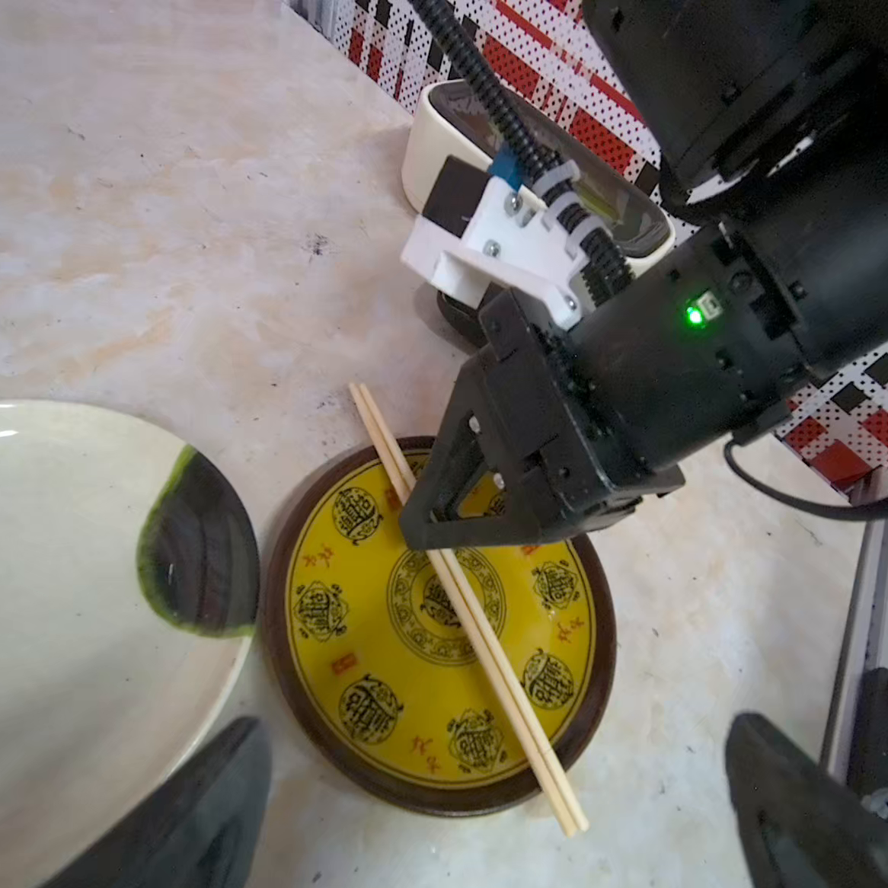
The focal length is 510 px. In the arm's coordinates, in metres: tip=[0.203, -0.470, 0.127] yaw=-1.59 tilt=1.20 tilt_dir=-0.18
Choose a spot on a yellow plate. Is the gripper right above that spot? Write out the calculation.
Yellow plate: pixel (438, 796)
Where the gripper would land: (373, 824)
Offset right in the picture ≈ 0.020 m
Offset up in the picture ≈ 0.007 m
Picture right, in the arm's axes = (cos(yaw), sin(yaw)) = (cos(-1.59), sin(-1.59)) = (-0.019, -1.000)
Picture up, in the arm's axes = (-sin(yaw), cos(yaw)) = (1.000, -0.019)
Move = offset right * picture right + offset up * picture up = 0.020 * (-0.019, -1.000) + 0.007 * (1.000, -0.019) = (0.007, -0.020) m
Target = tip + move = (0.203, -0.470) + (0.007, -0.020) = (0.210, -0.490) m
Distance to move = sqrt(0.007^2 + (-0.020)^2) = 0.021 m
Lined up (within 0.02 m)? 0.021 >= 0.02, so no
